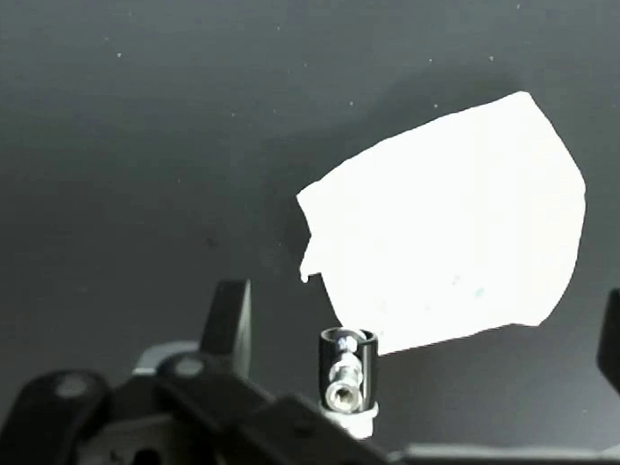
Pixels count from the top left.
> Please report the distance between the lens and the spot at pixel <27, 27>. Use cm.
44.1 cm
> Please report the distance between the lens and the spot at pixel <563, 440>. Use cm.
56.2 cm
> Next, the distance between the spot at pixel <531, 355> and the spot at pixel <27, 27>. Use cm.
44.4 cm
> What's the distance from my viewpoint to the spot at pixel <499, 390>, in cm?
54.3 cm
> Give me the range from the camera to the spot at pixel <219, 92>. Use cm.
44.9 cm
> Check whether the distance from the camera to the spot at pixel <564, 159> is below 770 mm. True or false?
True
